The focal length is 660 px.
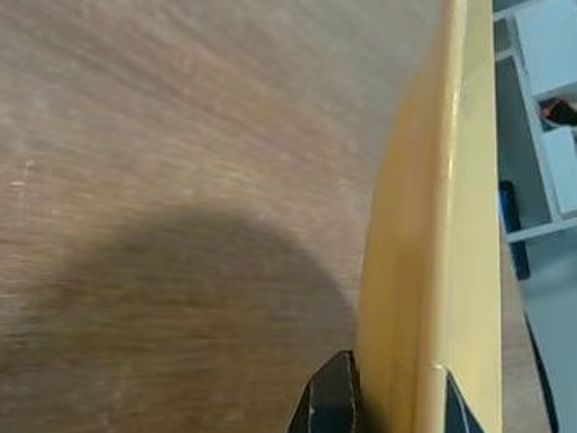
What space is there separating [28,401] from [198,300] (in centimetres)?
5.7

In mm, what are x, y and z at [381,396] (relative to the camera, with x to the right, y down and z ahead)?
(12, 23, 83)

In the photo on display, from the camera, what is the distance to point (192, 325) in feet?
0.567

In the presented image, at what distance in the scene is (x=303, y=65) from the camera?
0.280 m

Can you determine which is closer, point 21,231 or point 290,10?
point 21,231

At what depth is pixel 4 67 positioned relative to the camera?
0.512 ft

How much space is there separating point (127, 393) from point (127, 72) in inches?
3.57

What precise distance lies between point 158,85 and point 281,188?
0.057 meters

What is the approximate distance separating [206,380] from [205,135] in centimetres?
7.8

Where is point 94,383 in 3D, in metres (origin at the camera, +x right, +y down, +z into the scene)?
(-0.042, 0.036, 0.142)

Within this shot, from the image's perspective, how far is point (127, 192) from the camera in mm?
173

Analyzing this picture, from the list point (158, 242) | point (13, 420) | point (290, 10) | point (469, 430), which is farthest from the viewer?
point (290, 10)

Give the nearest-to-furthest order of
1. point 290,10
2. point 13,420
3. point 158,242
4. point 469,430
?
point 469,430 → point 13,420 → point 158,242 → point 290,10

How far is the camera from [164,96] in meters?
0.200

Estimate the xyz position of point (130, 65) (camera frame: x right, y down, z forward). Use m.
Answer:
(-0.044, -0.042, 0.193)

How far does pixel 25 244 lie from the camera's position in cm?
14.2

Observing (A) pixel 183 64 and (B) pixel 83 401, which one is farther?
(A) pixel 183 64

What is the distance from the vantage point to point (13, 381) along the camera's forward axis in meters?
0.129

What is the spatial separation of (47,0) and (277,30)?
4.47 inches

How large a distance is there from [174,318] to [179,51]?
0.089m

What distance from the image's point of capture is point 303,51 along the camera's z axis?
28.5cm

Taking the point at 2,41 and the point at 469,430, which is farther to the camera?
the point at 2,41

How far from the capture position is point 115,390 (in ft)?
0.478
